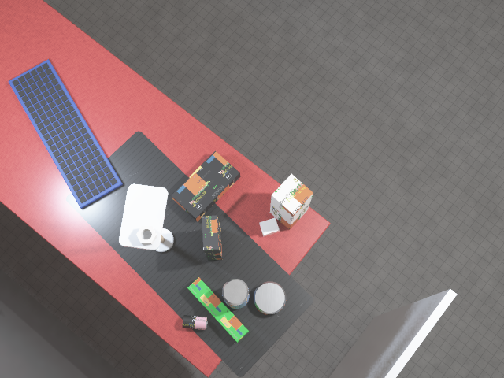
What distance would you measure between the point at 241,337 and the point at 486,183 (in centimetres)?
149.4

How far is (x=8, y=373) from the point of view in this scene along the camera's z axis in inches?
59.61

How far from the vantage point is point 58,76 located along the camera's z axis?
77.42 inches

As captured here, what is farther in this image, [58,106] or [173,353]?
[173,353]

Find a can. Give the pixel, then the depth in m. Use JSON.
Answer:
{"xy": [269, 298], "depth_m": 1.791}

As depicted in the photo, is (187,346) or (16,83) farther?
(16,83)

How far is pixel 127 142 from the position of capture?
1.932m

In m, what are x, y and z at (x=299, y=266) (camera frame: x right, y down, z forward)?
(0.188, 0.307, 2.740)

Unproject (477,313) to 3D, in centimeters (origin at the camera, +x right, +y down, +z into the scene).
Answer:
(87.7, 48.2, 269.2)

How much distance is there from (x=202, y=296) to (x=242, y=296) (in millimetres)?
133

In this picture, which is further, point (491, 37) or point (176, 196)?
point (491, 37)

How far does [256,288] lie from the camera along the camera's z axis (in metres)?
1.801

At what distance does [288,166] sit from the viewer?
2.839 metres

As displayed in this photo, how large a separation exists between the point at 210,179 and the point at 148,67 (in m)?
1.242

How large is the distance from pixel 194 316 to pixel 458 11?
1942 millimetres

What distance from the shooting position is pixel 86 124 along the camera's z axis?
193.0 cm

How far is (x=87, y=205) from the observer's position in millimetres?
1884

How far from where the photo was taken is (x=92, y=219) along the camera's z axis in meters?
1.879
